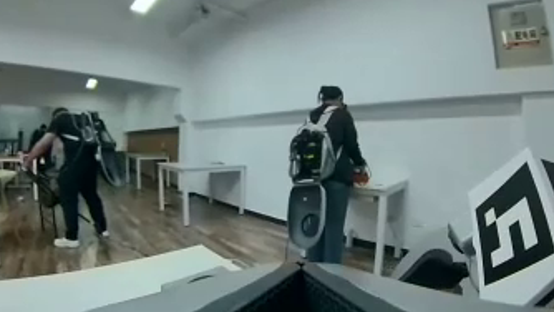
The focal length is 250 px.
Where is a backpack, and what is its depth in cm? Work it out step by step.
Pixel: (314, 158)
Edges: (315, 123), (315, 183)
Size in pixels = 183 - 123 = 60 px
Actual size: about 41.3 cm
Distance = focal length * actual size / size in pixels = 250 * 41.3 / 60 = 172.1 cm
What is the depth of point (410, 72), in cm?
207.8
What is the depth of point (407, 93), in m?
2.103
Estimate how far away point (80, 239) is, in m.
2.004
